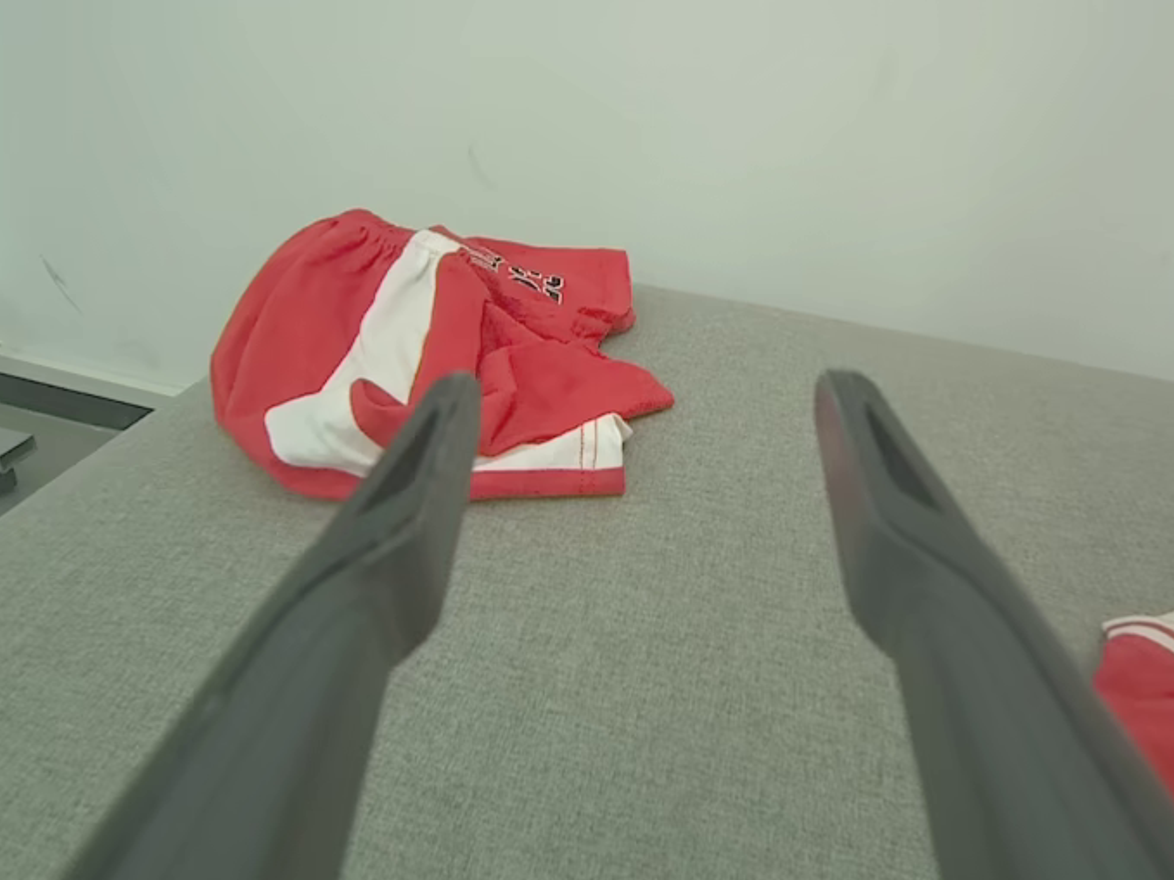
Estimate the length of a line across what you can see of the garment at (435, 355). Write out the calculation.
Actual size ≈ 17.9 cm
Endpoints: (215, 353), (606, 357)
Size in the image = √((606 − 215)² + (357 − 353)²) = 391 px
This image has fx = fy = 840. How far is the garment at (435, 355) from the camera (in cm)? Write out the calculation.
Distance = focal length × actual size ÷ size in the image = 840 × 17.9 ÷ 391 = 38.5 cm
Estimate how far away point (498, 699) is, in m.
0.25
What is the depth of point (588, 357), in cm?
40.3
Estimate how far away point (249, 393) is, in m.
0.34
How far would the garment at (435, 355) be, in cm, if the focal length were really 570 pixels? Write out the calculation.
Distance = focal length × actual size ÷ size in the image = 570 × 17.9 ÷ 391 = 26.1 cm
